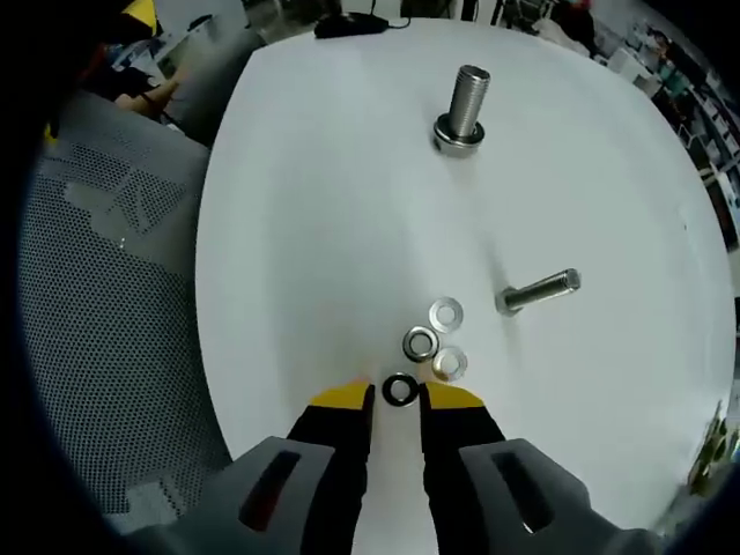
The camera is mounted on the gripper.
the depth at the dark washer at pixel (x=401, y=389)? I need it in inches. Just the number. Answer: 4.7
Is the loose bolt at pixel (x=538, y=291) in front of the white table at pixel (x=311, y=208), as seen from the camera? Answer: yes
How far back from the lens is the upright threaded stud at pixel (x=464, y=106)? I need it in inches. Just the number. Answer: 4.6
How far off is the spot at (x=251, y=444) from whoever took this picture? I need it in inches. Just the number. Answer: 4.3
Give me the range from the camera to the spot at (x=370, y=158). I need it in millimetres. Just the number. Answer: 154
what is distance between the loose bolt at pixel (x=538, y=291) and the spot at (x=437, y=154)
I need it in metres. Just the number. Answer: 0.115
